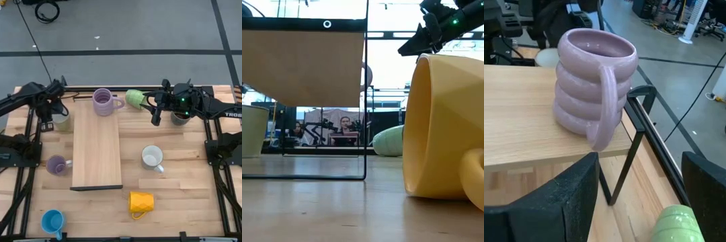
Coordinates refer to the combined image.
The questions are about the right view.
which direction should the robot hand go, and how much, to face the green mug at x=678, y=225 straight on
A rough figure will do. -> Right by 66 mm / down by 181 mm
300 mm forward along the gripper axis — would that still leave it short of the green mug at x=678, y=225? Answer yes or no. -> No
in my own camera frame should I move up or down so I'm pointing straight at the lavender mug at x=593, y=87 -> Up
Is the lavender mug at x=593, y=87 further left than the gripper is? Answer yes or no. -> Yes
